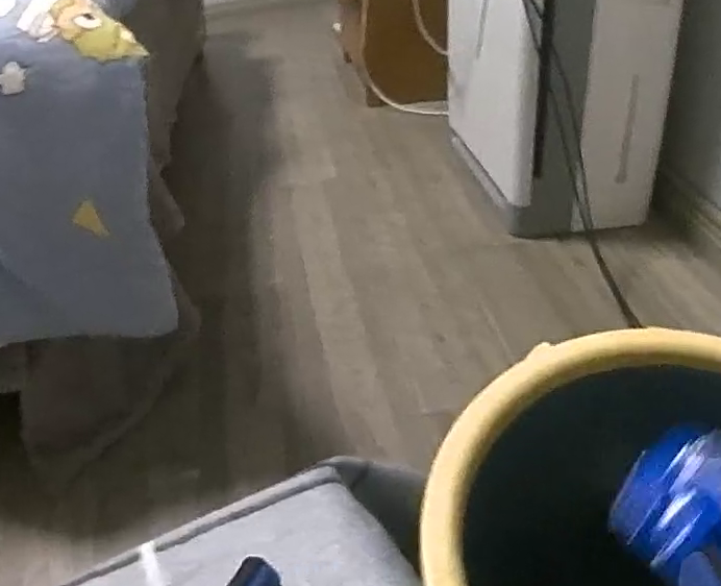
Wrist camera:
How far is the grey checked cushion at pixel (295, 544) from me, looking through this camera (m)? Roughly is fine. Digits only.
0.28
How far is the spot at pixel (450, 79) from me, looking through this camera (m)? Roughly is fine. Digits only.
1.13
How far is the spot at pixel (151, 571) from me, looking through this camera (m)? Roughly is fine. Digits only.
0.28
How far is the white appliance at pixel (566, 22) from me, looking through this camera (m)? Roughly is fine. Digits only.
0.75
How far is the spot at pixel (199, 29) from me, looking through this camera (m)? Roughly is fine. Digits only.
1.88
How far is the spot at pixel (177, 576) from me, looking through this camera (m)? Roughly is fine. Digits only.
0.28
